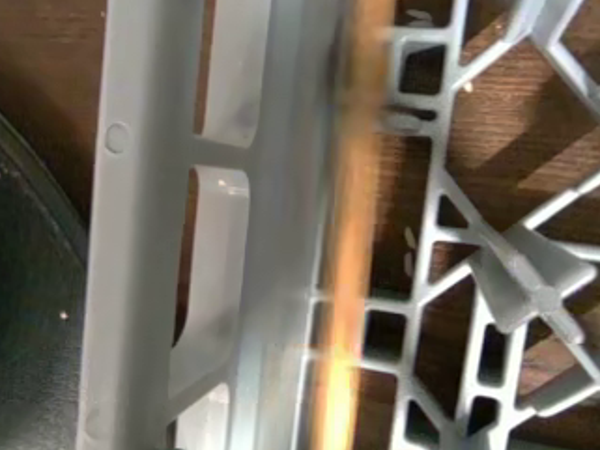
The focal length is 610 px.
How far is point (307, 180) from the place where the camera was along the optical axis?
138 millimetres

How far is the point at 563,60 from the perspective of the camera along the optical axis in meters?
0.144

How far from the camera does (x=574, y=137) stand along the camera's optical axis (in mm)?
155

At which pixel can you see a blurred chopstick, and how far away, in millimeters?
(344, 262), 153 millimeters

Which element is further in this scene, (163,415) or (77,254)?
(77,254)

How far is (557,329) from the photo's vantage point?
0.145 metres

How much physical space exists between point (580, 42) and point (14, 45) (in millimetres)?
171

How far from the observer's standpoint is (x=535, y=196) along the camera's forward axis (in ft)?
0.520

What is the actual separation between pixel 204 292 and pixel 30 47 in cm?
13.0

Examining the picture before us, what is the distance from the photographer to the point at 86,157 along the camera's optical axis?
19.3cm

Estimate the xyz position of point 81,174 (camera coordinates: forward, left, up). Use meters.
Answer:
(0.194, 0.071, 0.016)

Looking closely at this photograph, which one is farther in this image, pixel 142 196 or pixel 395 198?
pixel 395 198

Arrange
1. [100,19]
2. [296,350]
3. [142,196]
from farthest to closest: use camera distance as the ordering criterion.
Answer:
[100,19] → [296,350] → [142,196]

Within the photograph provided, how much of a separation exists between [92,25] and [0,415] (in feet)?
0.450

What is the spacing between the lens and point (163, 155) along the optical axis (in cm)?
8.2

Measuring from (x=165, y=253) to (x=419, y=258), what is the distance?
0.278ft

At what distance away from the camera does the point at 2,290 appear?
0.663ft

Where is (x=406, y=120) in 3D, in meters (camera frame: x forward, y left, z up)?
(0.150, -0.026, 0.025)
